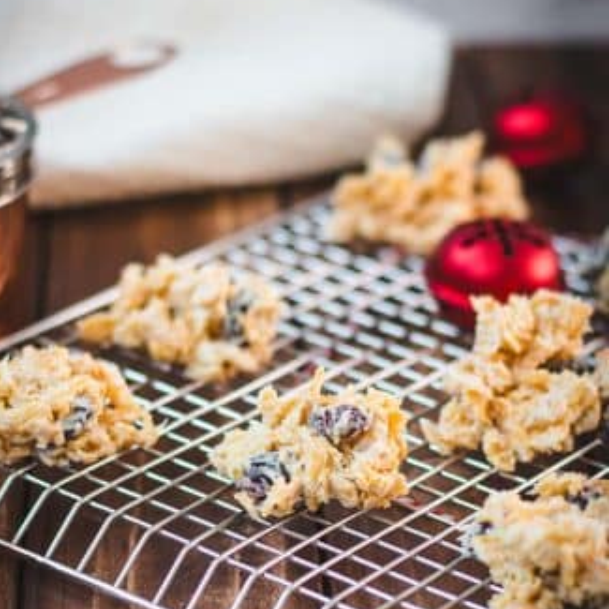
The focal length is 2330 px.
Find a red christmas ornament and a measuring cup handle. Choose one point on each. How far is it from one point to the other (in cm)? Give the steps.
Red christmas ornament: at (491, 265), depth ≈ 66.4 cm
Measuring cup handle: at (96, 74), depth ≈ 74.8 cm
Offset across the image ≈ 13.6 cm
Depth offset = 74.8 - 66.4 = 8.4 cm
Straight-line distance = sqrt(offset across the image^2 + depth offset^2) = sqrt(13.6^2 + 8.4^2) = 16.0 cm
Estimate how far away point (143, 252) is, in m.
0.751
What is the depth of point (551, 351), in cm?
62.8
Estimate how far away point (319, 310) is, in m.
0.696
